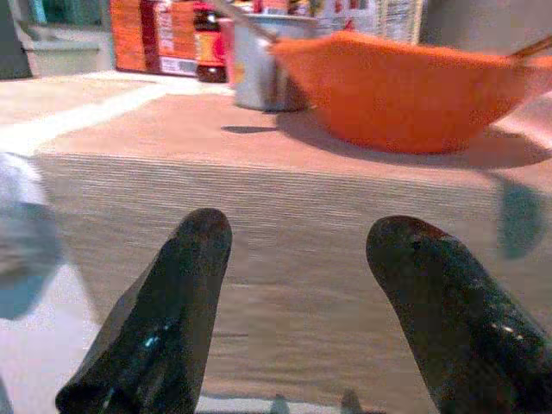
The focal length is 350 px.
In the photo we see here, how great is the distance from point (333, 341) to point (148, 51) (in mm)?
546

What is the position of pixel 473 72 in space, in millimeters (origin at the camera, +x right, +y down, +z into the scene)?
(89, -59, 158)

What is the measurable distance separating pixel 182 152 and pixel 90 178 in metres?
0.052

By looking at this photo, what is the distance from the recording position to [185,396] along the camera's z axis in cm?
6.5

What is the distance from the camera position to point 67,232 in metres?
0.208

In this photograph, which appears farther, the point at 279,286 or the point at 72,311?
the point at 72,311

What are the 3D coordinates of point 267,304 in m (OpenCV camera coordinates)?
(-0.006, 0.063, 0.215)

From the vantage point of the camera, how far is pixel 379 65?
0.541 ft

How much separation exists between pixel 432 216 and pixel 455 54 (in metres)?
0.075

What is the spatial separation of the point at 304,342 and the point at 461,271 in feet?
0.593

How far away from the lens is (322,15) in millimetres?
494

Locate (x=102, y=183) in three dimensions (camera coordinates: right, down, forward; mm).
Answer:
(-94, -10, 188)

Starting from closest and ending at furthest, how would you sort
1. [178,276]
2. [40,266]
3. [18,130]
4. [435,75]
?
[178,276]
[435,75]
[18,130]
[40,266]

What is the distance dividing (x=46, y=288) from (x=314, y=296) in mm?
187

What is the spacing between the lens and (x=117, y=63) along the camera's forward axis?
1.957 ft

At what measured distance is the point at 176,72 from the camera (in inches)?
22.75

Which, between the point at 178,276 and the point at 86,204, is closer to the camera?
the point at 178,276

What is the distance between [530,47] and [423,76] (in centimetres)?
4.4

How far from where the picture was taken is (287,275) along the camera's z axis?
0.202 meters

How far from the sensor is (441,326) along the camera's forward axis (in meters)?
0.068

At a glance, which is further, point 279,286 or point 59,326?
point 59,326

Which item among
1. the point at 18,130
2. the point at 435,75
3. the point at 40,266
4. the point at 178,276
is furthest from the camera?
the point at 40,266

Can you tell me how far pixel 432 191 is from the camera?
6.63 inches
